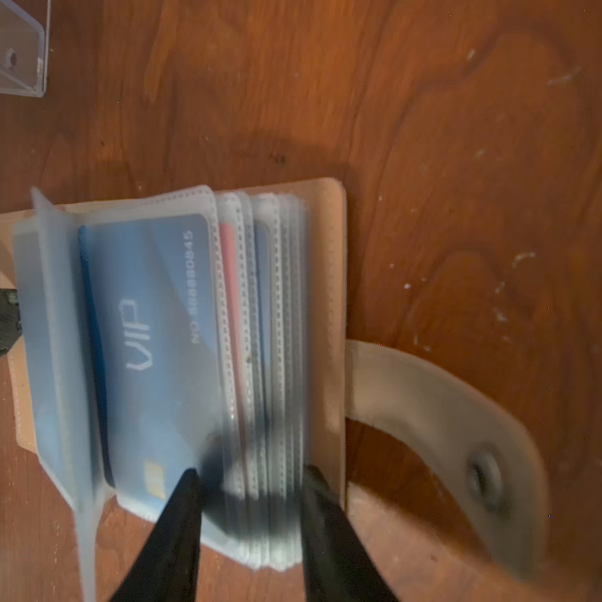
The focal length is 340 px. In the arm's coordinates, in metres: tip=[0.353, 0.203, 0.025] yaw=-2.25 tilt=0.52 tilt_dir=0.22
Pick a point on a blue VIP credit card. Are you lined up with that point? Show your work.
Blue VIP credit card: at (148, 279)
Going straight down, the gripper lands at: (255, 488)
Offset right in the picture ≈ -0.026 m
Offset up in the picture ≈ 0.055 m
Picture right, in the arm's axes = (cos(yaw), sin(yaw)) = (cos(-2.25), sin(-2.25)) = (-0.628, -0.778)
Picture up, in the arm's axes = (-sin(yaw), cos(yaw)) = (0.778, -0.628)
Move = offset right × picture right + offset up × picture up = -0.026 × (-0.628, -0.778) + 0.055 × (0.778, -0.628) = (0.059, -0.014) m
Target = tip + move = (0.353, 0.203) + (0.059, -0.014) = (0.412, 0.189) m
Distance to move = √(0.059² + (-0.014)²) = 0.061 m
Lined up (within 0.02 m)? 0.061 ≥ 0.02, so no
